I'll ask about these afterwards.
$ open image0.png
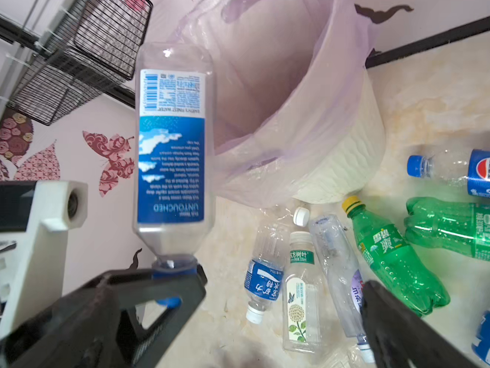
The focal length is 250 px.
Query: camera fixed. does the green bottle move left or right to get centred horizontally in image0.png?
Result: Left.
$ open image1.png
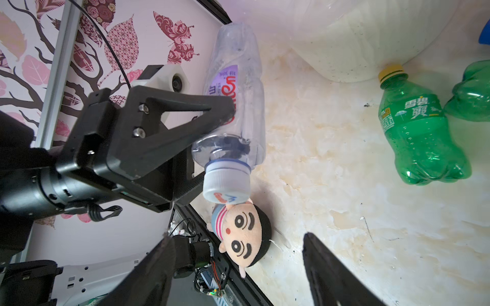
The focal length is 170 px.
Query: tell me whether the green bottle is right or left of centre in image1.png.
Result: Right.
